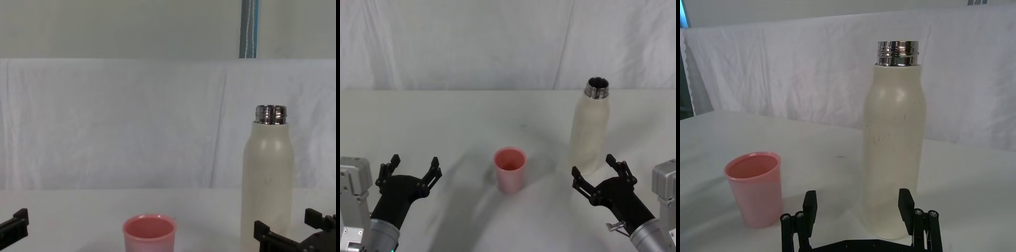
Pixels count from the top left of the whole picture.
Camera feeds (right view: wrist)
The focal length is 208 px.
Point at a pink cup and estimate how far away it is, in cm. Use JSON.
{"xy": [757, 187], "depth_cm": 24.3}
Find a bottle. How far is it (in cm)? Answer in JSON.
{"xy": [894, 142], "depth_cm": 21.0}
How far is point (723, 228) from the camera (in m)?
0.274
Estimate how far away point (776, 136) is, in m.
0.561
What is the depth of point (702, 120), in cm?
70.4
